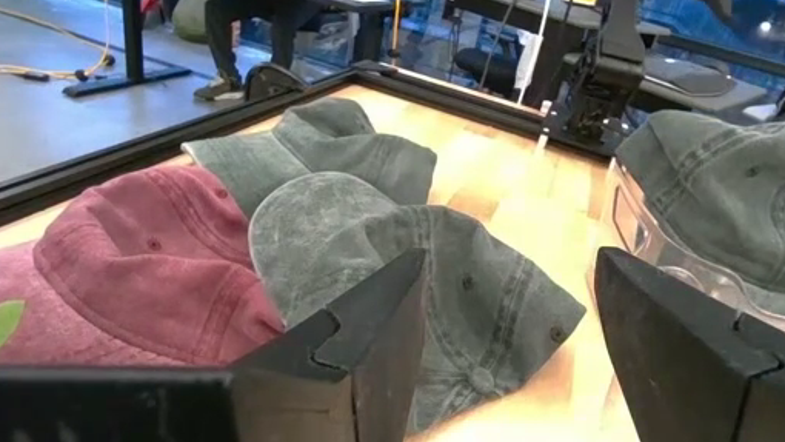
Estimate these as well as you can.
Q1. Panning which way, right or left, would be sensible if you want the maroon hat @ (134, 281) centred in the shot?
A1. Left.

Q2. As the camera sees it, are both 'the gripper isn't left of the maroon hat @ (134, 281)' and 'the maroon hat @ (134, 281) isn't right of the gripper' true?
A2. Yes.

